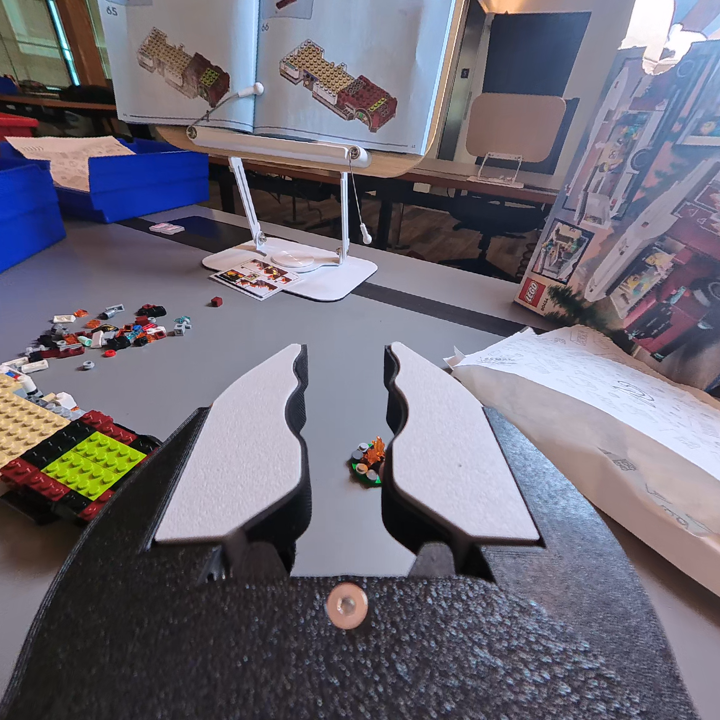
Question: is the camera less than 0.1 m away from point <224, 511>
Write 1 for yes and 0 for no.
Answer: 1

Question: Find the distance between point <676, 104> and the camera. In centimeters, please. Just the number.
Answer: 31.1

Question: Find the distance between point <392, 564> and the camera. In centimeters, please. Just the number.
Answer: 17.9

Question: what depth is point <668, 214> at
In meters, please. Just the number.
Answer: 0.327

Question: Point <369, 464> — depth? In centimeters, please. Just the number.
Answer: 22.1

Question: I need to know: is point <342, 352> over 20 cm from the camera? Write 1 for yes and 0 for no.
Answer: 1

